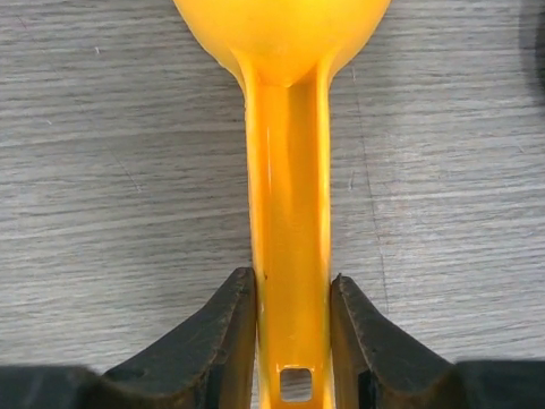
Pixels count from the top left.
Which of these two is further from the camera: the surface at 454,227, the orange scoop located at 289,176?
Answer: The surface at 454,227
Between the orange scoop located at 289,176 and the surface at 212,57, what's the distance? Don't use digits.
Answer: Four centimetres
Next, the distance between the surface at 535,171 and the surface at 210,240. Don't use digits.
Answer: Eleven centimetres
Give me the range from the camera to the surface at 0,19. Don't use digits.
Answer: Fourteen centimetres
